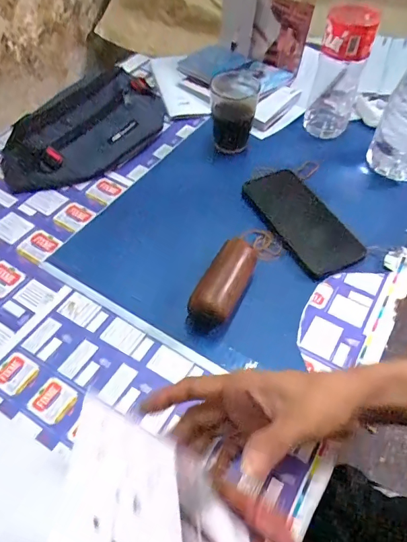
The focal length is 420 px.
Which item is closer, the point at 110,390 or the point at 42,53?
the point at 110,390

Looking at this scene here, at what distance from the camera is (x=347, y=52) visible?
1.712 feet

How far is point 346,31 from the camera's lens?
1.675ft

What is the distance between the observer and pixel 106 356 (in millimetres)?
407

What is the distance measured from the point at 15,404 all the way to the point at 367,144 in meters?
0.569

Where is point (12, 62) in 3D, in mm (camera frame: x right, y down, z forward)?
(-312, -341, 684)

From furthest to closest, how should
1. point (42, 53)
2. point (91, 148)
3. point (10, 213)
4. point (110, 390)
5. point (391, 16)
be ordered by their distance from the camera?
point (42, 53)
point (391, 16)
point (91, 148)
point (10, 213)
point (110, 390)

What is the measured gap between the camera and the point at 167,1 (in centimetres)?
77.8

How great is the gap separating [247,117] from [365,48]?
0.160 meters

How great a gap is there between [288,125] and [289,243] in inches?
9.20

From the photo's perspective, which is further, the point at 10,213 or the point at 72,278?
the point at 10,213

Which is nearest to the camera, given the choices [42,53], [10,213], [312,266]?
[312,266]

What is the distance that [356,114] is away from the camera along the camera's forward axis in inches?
25.13

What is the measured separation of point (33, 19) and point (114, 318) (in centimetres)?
55.9

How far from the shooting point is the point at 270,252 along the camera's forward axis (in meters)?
0.492

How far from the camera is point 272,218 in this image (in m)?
0.515

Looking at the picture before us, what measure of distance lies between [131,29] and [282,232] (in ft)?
1.786

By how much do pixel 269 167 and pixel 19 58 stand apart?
463 millimetres

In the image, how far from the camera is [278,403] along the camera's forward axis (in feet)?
0.931

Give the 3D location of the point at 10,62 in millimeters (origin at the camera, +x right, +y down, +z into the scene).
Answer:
(-314, -340, 681)

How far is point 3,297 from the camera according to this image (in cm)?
44.6

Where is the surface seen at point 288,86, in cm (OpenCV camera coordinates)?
(13.2, -28.9, 65.6)

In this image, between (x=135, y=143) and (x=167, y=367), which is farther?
(x=135, y=143)
